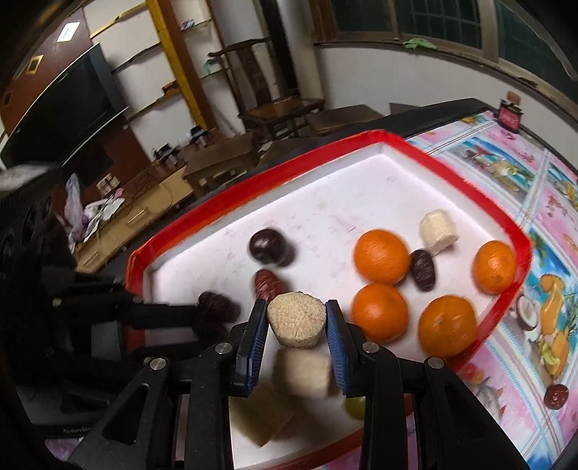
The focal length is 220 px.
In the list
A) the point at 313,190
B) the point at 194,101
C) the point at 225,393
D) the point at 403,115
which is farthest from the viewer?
the point at 194,101

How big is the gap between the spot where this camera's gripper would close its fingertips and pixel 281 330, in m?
0.03

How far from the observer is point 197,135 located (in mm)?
1356

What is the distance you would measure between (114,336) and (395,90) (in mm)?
1664

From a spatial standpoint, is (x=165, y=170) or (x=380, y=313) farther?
(x=165, y=170)

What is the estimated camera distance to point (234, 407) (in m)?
0.09

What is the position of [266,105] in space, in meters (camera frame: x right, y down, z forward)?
(-0.194, -0.986, 1.291)

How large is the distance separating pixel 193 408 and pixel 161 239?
0.567ft

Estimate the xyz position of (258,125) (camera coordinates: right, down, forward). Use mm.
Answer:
(-219, -739, 1179)

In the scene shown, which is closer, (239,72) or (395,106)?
(395,106)

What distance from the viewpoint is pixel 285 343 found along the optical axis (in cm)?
10.6

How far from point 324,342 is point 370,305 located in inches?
1.58

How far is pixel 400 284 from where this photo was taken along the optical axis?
0.14 metres

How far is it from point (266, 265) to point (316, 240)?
0.139 feet

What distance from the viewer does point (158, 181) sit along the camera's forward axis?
49.99 inches

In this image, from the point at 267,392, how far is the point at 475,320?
0.395 feet

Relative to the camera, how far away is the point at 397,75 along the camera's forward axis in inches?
37.87

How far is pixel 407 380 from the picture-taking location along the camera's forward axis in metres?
0.06

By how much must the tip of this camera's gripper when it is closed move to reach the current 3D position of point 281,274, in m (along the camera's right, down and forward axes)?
(-0.010, -0.018, 0.030)

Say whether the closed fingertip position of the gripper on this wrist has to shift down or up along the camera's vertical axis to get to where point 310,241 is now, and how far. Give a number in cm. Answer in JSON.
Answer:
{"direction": "up", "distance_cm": 4.3}

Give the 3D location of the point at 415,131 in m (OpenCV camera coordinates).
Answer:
(0.176, -0.171, 0.256)

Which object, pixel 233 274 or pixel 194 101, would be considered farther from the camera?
pixel 194 101

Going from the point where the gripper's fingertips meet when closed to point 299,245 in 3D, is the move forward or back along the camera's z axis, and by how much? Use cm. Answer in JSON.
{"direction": "forward", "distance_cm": 4.3}

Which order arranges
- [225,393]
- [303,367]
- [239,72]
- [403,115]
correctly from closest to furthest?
[225,393]
[303,367]
[403,115]
[239,72]

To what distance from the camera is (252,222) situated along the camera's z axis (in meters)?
0.20

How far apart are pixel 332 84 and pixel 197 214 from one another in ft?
6.19

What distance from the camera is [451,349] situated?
8.3 centimetres
